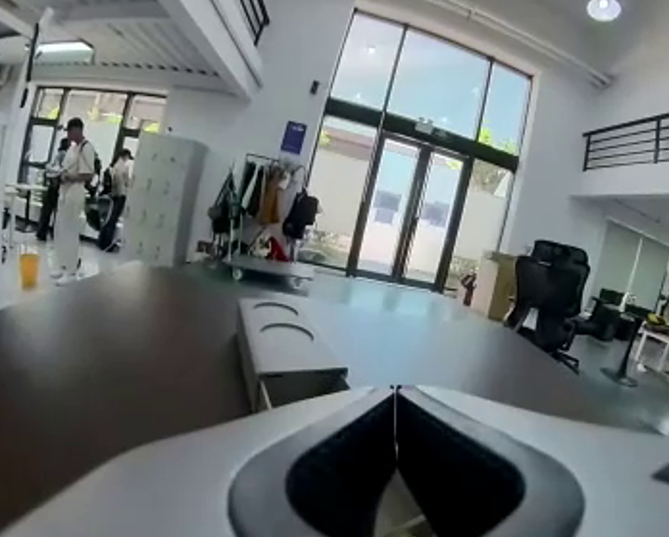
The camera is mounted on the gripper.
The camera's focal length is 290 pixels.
<question>distance the point at (x=291, y=147) and the point at (x=489, y=258)
[centimeters] Number only.</question>
<answer>345</answer>
<question>Where in the image can you see any box? Don't guess: give "n/a" if it isn't shown.</question>
<answer>(x=281, y=337)</answer>
<question>Camera-to-point at (x=439, y=374) range, in centimeters? Number only.</question>
<answer>50</answer>
